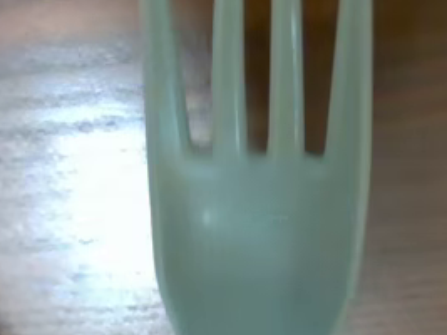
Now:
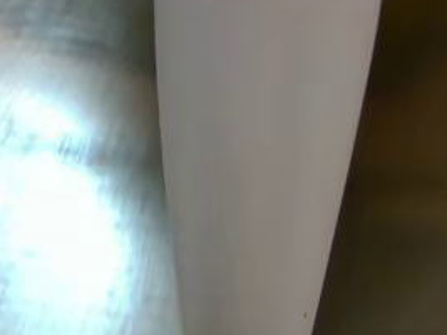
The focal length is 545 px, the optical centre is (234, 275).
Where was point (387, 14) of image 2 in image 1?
out of view
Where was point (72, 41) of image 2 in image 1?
out of view
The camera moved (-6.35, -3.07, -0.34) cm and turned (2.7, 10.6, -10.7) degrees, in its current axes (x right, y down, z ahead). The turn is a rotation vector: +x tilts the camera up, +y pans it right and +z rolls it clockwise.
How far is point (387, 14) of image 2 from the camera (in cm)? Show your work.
Same point in image 1: out of view, so can't triangulate
Estimated depth ~ 6.2 cm
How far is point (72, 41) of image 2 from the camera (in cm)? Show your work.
Same point in image 1: out of view, so can't triangulate
Estimated depth ~ 6.5 cm
